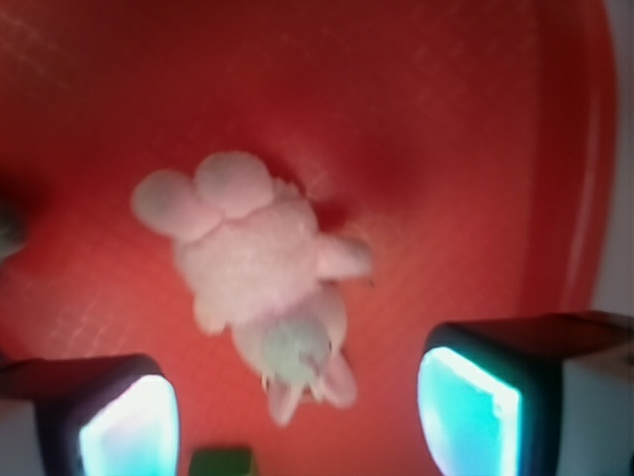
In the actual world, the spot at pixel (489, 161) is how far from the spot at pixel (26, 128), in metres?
Somewhere around 0.161 metres.

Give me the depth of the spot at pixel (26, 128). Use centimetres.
Close to 10.0 centimetres.

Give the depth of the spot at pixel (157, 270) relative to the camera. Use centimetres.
That's 11.8 centimetres.

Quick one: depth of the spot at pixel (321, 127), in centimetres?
Around 10.8 centimetres.

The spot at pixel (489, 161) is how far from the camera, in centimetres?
11.7 centimetres or so.

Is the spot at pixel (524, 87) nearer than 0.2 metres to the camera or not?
Yes

